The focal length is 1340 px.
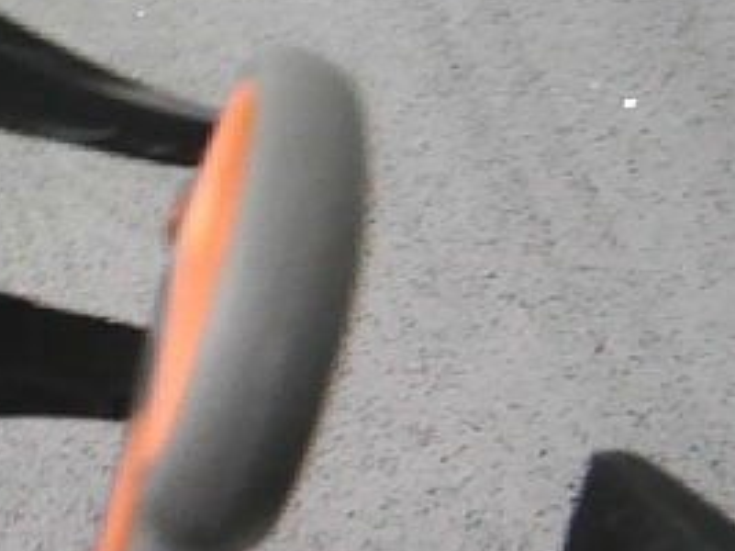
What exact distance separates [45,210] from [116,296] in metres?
0.107

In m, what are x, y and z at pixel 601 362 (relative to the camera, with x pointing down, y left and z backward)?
(0.027, -0.074, -0.447)

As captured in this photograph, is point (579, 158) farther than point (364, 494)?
Yes

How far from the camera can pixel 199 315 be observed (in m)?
0.109

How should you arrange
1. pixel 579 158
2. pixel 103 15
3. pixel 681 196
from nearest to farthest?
pixel 681 196 < pixel 579 158 < pixel 103 15

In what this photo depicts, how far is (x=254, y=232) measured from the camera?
0.109 metres

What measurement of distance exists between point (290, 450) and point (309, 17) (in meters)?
0.600

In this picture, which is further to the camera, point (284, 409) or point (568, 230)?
point (568, 230)

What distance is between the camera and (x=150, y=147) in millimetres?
181

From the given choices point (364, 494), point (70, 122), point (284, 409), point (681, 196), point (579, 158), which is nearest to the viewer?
point (284, 409)

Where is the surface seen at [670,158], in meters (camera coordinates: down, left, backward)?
(-0.042, -0.107, -0.500)

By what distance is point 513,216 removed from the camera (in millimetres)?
513

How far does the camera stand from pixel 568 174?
1.698 ft

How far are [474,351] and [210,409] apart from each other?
1.225 ft

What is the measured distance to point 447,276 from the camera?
0.506 m

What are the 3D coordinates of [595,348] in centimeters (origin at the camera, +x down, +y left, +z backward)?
(2.3, -7.3, -45.3)

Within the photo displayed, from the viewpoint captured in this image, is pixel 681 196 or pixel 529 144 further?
pixel 529 144

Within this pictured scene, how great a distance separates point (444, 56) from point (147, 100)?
0.440m

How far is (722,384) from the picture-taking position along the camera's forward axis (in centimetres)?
42.3

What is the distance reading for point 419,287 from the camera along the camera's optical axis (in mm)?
509

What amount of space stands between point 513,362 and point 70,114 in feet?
0.991

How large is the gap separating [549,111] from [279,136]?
1.449 ft

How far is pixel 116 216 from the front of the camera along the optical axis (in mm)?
639
